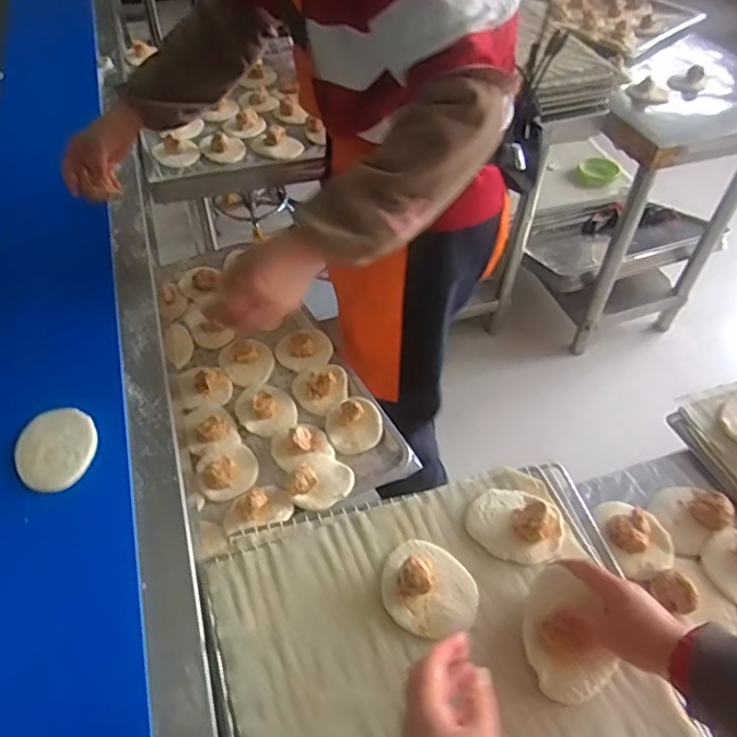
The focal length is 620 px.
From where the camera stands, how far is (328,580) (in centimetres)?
63.4

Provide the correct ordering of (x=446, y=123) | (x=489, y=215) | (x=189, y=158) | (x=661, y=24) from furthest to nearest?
(x=661, y=24) → (x=189, y=158) → (x=489, y=215) → (x=446, y=123)

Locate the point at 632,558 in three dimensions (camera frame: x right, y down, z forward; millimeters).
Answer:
(296, 213, 692)

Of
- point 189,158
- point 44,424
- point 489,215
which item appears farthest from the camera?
point 189,158

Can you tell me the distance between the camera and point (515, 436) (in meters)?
1.920

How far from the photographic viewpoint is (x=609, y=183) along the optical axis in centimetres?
225.0

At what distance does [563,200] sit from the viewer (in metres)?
2.211

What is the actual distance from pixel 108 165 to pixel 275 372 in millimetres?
398

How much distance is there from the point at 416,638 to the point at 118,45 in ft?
5.086

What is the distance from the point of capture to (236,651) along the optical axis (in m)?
0.582

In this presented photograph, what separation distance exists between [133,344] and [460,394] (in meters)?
1.231

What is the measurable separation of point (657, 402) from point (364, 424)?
139.1 cm

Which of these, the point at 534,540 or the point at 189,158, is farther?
the point at 189,158

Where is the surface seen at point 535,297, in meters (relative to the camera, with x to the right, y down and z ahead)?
(0.518, -0.219, 1.920)

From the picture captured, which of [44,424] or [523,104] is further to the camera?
[523,104]

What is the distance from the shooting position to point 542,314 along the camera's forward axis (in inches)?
76.11

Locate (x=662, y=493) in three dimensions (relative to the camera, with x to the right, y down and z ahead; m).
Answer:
(0.357, 0.152, 0.751)

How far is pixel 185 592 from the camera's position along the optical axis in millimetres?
614

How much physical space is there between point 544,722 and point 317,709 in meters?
0.202

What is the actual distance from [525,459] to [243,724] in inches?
57.85

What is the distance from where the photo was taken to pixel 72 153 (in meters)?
0.911

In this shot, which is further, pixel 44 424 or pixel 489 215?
pixel 489 215

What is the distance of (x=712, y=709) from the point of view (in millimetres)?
449
